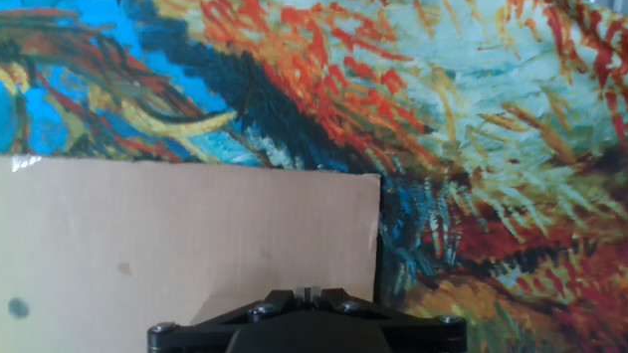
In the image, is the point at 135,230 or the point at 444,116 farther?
the point at 135,230

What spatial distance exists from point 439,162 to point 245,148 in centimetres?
17.6

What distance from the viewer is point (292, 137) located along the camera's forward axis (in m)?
0.41

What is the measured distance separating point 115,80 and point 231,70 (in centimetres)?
10.7

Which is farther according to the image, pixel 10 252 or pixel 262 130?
pixel 10 252

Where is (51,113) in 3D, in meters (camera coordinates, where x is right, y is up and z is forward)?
(-0.244, 0.058, 0.420)

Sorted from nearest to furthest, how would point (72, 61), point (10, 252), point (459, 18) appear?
point (459, 18) → point (72, 61) → point (10, 252)

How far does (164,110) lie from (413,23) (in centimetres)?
23.4

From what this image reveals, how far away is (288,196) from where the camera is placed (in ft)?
1.36

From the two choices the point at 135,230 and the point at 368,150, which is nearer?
the point at 368,150

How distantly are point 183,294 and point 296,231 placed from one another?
129 millimetres

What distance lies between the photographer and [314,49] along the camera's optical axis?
391 millimetres

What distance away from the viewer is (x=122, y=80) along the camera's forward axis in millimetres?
410

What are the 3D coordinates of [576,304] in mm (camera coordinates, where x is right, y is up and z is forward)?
(244, -119, 419)

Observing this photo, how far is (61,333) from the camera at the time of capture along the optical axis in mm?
460

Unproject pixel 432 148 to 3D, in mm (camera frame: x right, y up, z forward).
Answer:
(105, 25, 399)

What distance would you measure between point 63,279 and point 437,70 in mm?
407

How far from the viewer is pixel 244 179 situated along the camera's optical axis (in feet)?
1.36

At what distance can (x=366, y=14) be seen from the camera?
1.254 feet

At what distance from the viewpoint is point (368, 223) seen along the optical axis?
0.41 m

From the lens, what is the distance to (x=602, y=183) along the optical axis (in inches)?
15.53

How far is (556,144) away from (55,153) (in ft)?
1.50

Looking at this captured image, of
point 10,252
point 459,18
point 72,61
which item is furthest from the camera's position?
point 10,252
